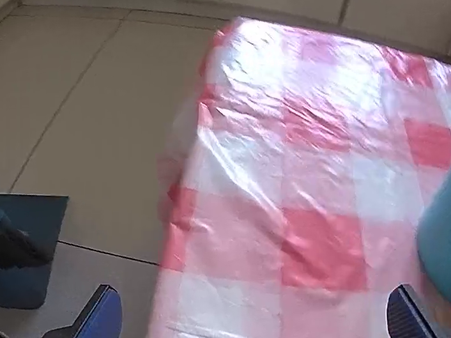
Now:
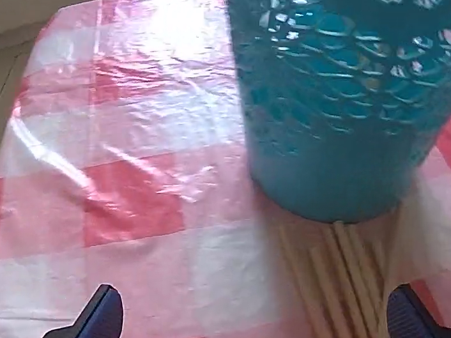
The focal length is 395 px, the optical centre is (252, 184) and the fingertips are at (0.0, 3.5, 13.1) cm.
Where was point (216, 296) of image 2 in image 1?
out of view
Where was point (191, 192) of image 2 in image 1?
[373, 258]
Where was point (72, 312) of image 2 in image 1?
out of view
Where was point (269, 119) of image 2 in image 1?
out of view
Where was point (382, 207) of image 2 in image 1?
out of view
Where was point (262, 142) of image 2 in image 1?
out of view
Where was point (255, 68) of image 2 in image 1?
out of view
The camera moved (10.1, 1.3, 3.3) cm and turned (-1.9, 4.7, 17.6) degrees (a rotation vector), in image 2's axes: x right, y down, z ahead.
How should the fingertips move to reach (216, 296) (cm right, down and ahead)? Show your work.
In image 1: out of view, so can't triangulate
Depth ≈ 17.8 cm
Right of the camera ≈ -1.7 cm
Down from the camera ≈ 5.2 cm
From the fingertips = (right, down, depth) - fingertips = (-1.7, 5.2, 17.8) - (0.0, 3.5, 13.1) = (-1.7, 1.7, 4.7) cm
If I closed now, would that point be between the fingertips? no
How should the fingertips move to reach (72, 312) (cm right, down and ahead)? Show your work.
In image 1: out of view, so can't triangulate
Depth ≈ 16.7 cm
Right of the camera ≈ -8.6 cm
Down from the camera ≈ 6.1 cm
From the fingertips = (right, down, depth) - fingertips = (-8.6, 6.1, 16.7) - (0.0, 3.5, 13.1) = (-8.6, 2.6, 3.6) cm
If I closed now, would that point be between the fingertips? no
